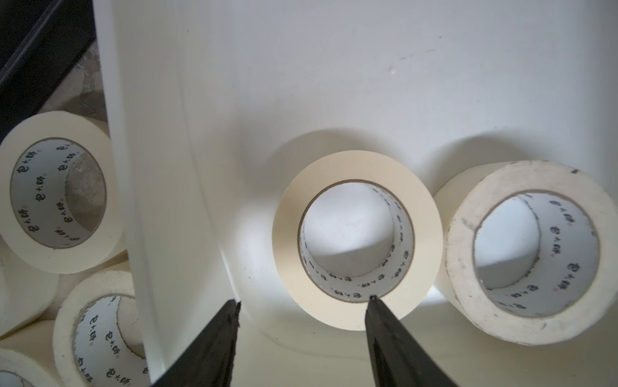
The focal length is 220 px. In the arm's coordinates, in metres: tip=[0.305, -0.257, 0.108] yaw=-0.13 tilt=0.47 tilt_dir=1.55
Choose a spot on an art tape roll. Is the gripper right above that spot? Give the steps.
Art tape roll: at (331, 296)
Where the gripper would land: (311, 263)
Gap right in the picture ≈ 0.014 m
Gap up in the picture ≈ -0.018 m
Picture right, in the arm's axes = (cos(yaw), sin(yaw)) = (cos(-0.13), sin(-0.13)) = (0.992, -0.130)
Picture up, in the arm's axes = (-sin(yaw), cos(yaw)) = (0.130, 0.992)
Move = gap right * picture right + gap up * picture up = 0.014 * (0.992, -0.130) + (-0.018) * (0.130, 0.992) = (0.012, -0.020) m
Target = tip + move = (0.305, -0.257) + (0.012, -0.020) = (0.317, -0.277) m
Distance to move = sqrt(0.012^2 + (-0.020)^2) = 0.023 m
Lined up (within 0.02 m)? 0.023 >= 0.02, so no
